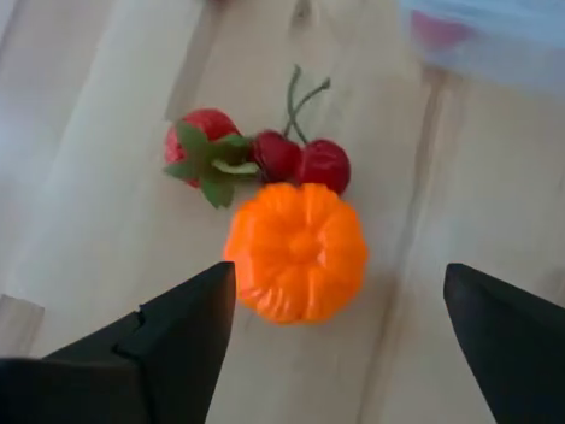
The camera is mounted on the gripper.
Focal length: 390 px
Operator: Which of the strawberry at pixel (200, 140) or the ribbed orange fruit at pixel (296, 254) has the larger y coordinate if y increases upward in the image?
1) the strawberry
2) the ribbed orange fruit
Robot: 1
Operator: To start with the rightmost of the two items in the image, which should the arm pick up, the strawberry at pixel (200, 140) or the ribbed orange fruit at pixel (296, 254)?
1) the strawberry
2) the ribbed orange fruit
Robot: 2
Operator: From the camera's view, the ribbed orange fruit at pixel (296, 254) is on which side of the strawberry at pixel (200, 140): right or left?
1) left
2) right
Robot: 2
